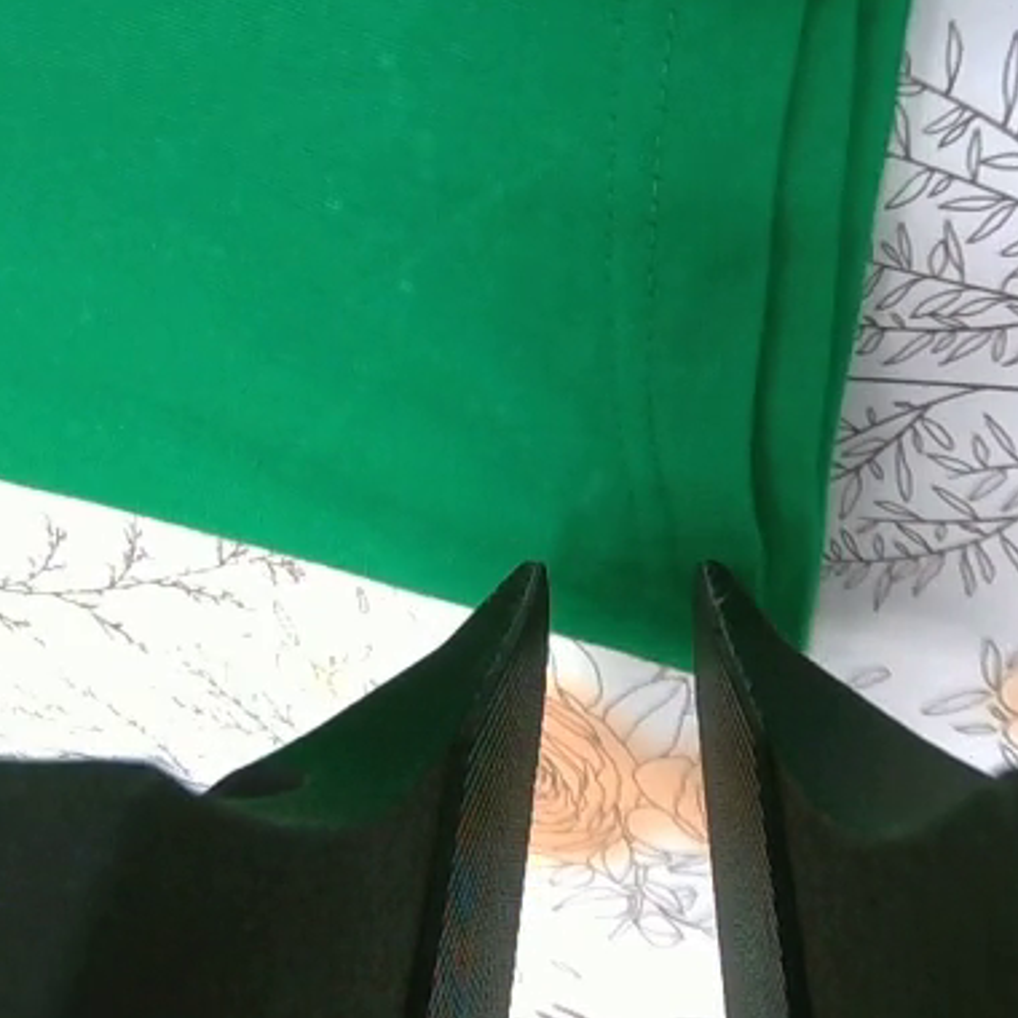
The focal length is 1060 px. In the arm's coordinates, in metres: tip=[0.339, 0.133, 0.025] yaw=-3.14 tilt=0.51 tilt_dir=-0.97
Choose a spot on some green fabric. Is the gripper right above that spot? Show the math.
Green fabric: pixel (349, 180)
Where the gripper would land: (637, 550)
Gap right in the picture ≈ -0.042 m
Gap up in the picture ≈ 0.053 m
Picture right, in the arm's axes = (cos(yaw), sin(yaw)) = (cos(-3.14), sin(-3.14)) = (-1.000, -0.002)
Picture up, in the arm's axes = (-sin(yaw), cos(yaw)) = (0.002, -1.000)
Move = gap right × picture right + gap up × picture up = -0.042 × (-1.000, -0.002) + 0.053 × (0.002, -1.000) = (0.042, -0.053) m
Target = tip + move = (0.339, 0.133) + (0.042, -0.053) = (0.381, 0.080) m
Distance to move = √(0.042² + (-0.053)²) = 0.068 m
Lined up (within 0.02 m)? 0.068 ≥ 0.02, so no
